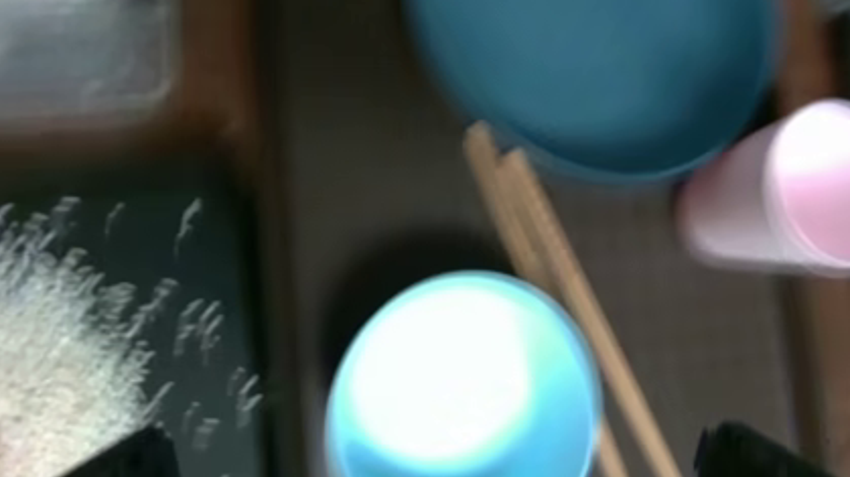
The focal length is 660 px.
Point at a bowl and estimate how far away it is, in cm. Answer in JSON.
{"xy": [463, 406], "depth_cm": 32.8}
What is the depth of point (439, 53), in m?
0.330
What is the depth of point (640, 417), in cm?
35.0
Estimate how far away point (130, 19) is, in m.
0.311
